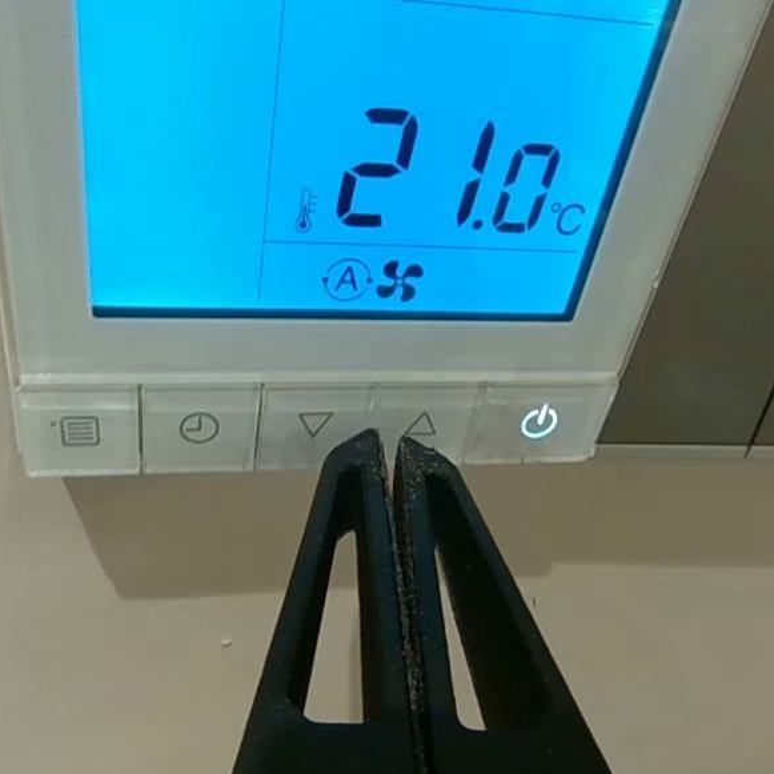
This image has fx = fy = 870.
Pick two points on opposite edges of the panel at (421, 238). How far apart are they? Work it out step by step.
Physical size ~ 8.4 cm
Edge pixels: (1, 238), (677, 238)
Apparent size = 677 - 1 = 676 px
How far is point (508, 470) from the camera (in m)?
0.158
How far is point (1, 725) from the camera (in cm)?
17.9
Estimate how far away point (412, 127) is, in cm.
9.9
